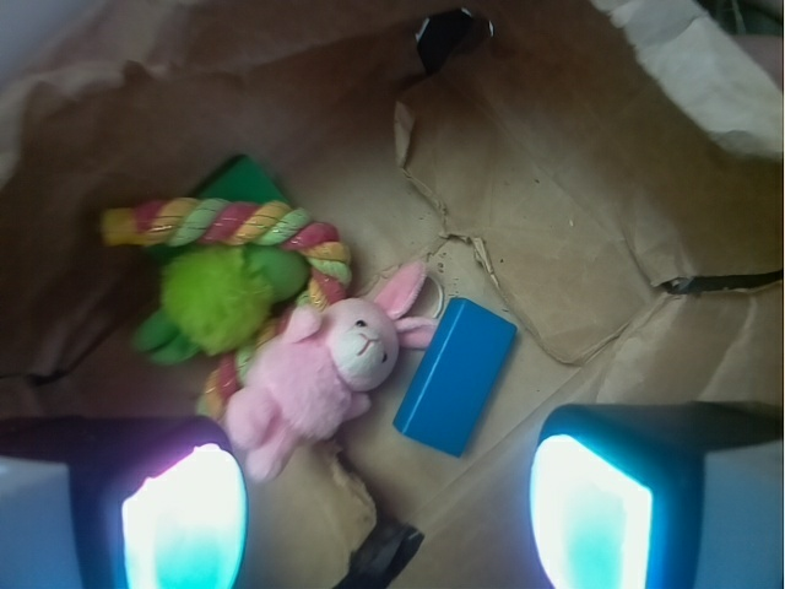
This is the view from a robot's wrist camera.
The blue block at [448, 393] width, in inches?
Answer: Just about 1.3 in.
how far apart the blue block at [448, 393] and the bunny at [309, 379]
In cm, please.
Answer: My estimate is 6.0 cm.
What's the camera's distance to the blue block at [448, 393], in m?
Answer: The depth is 0.172 m.
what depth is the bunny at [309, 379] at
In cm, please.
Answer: Roughly 15.4 cm.
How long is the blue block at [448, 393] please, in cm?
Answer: That's around 6.2 cm.
